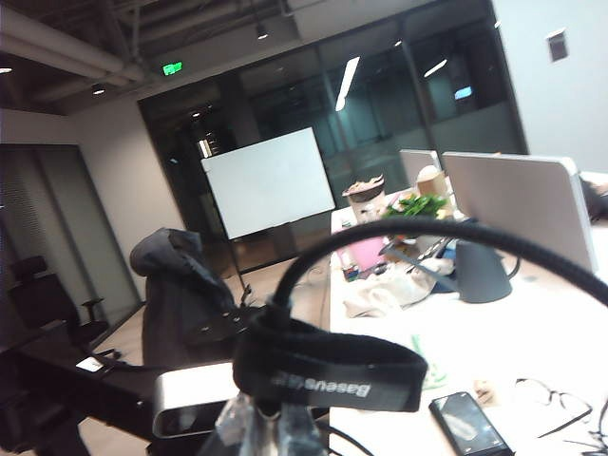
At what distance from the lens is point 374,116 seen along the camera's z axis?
5.48 metres

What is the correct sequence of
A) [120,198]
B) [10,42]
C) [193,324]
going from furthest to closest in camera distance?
[120,198]
[10,42]
[193,324]

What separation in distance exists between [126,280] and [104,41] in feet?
9.65

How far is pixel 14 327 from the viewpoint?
12.024ft

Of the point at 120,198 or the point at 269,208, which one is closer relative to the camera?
the point at 269,208

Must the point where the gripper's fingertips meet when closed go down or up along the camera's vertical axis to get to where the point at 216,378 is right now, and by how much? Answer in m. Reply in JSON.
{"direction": "down", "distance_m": 0.039}

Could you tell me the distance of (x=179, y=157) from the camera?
18.661 feet

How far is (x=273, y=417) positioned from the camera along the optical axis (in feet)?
0.29

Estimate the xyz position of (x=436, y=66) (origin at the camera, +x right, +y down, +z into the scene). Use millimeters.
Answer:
(1540, -1947, 5261)

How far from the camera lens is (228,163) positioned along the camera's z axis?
4.53 meters

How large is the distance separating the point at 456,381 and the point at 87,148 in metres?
5.76

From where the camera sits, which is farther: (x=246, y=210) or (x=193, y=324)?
(x=246, y=210)

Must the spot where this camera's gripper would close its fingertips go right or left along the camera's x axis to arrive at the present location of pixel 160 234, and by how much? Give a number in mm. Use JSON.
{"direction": "left", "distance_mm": 593}

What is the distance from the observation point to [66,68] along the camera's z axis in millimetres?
4035

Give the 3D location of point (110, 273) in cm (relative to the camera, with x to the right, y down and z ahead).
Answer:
(-250.6, 58.7, 547.0)

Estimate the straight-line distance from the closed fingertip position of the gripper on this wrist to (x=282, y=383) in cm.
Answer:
0.9

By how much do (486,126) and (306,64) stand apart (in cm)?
234.2

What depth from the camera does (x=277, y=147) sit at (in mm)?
4490

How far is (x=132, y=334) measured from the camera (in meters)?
4.62

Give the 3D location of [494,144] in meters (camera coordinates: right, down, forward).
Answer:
(2.204, -0.973, 5.169)

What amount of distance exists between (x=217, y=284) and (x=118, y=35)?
3867 mm

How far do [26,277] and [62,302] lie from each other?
38.2 centimetres

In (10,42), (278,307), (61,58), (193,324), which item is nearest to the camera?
(278,307)

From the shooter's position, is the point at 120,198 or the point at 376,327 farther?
the point at 120,198

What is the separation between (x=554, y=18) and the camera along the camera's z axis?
12.194 ft

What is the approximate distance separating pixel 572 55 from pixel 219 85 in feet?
12.75

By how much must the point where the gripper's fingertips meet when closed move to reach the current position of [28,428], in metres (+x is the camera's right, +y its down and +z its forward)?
(-0.283, 0.173, 0.351)
